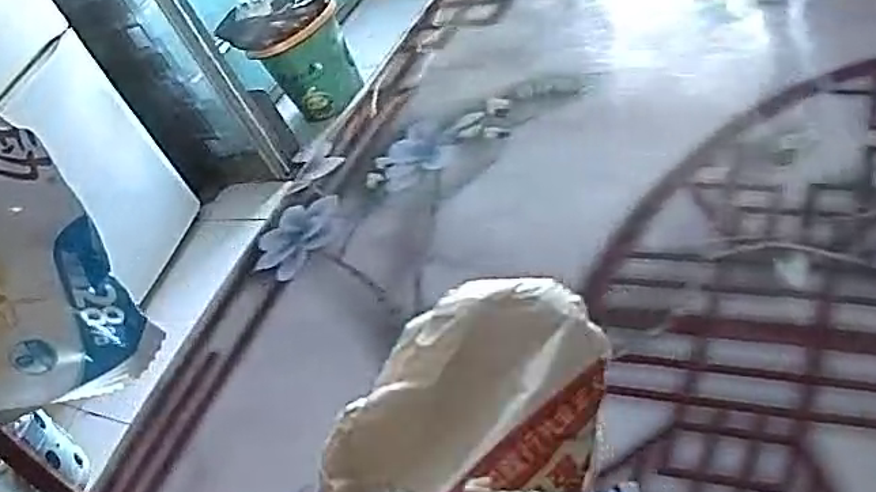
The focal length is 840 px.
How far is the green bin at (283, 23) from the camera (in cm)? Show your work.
Real span ≈ 23.6 cm
Edges: (272, 75), (336, 6)
Span in pixels = √((336 − 272)² + (75 − 6)²) = 94 px
Depth = focal length × real span / span in pixels = 840 × 23.6 / 94 = 210.9 cm
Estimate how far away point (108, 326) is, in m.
0.201
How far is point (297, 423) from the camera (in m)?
0.399
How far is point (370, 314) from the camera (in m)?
0.430
